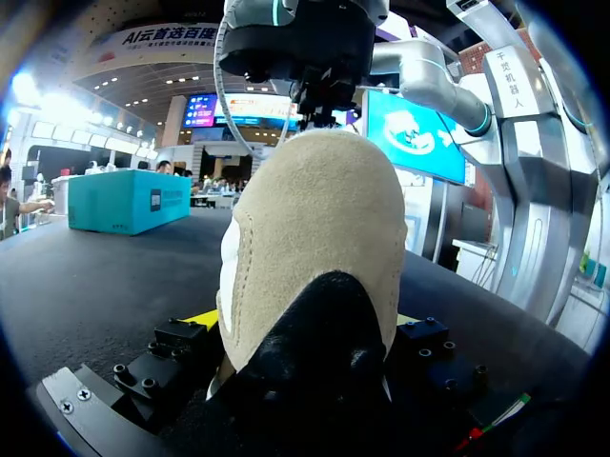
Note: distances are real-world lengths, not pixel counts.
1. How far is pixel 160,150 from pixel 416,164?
7.29 meters.
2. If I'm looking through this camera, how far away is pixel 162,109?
4.98 meters.
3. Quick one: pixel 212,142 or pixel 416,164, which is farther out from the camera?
Pixel 212,142.
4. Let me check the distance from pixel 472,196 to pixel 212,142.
6.73 meters.
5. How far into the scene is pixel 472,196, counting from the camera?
1.52 meters.
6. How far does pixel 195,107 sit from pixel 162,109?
1.36 meters.
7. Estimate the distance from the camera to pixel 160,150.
5.20 meters.
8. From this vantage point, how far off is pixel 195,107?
5.54 meters.
